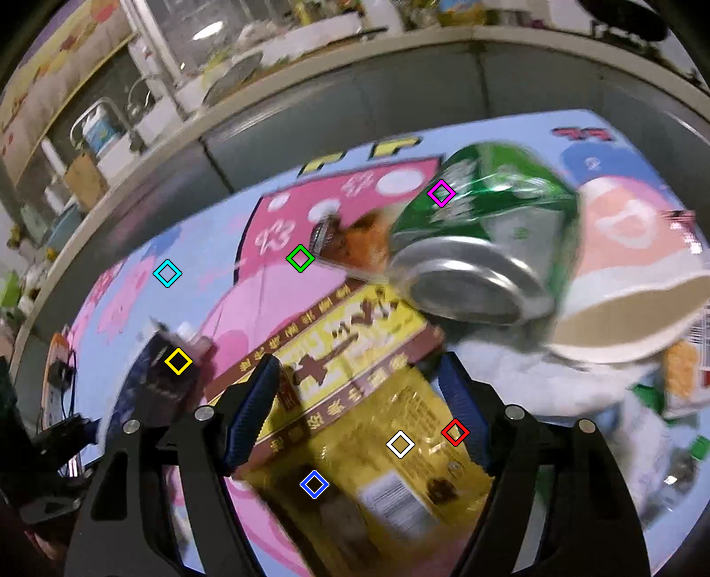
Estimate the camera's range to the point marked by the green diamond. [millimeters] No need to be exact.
Roughly 202 mm from the viewpoint.
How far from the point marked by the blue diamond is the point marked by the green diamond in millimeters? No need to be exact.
About 153 mm.
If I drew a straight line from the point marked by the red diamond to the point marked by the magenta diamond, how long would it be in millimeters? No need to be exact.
approx 106 mm
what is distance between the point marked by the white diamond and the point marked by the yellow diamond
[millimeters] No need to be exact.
My estimate is 140 mm.
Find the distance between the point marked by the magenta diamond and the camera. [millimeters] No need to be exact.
Somewhere near 119 mm.
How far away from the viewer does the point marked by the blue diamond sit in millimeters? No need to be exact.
Estimated at 95 mm.
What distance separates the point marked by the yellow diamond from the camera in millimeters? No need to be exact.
That's 143 mm.
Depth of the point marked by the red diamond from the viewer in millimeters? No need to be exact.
Somewhere near 95 mm.
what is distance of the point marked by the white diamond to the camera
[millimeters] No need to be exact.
Maybe 98 mm.
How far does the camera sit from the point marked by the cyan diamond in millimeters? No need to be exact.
Estimated at 286 mm.
